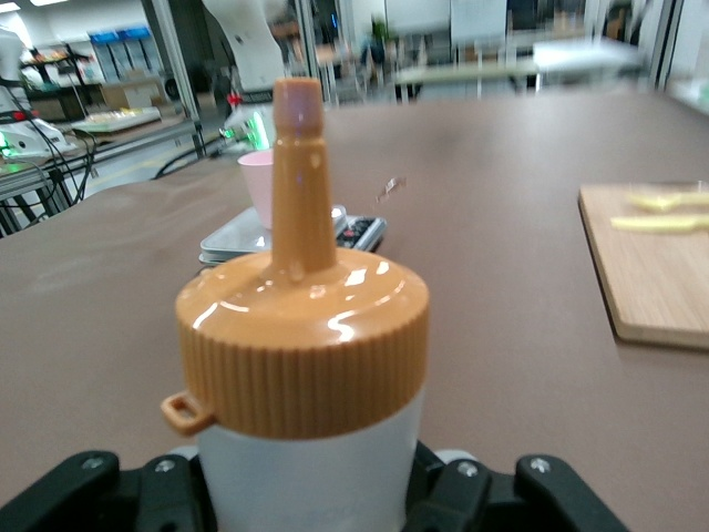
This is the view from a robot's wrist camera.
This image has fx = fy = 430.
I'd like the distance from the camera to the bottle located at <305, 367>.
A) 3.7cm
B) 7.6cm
B
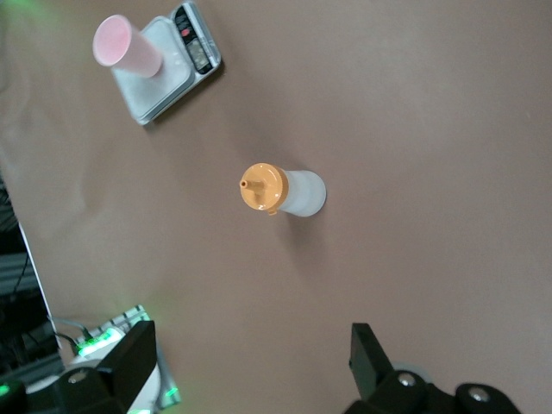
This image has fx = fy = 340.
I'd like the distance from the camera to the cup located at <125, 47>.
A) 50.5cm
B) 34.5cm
A
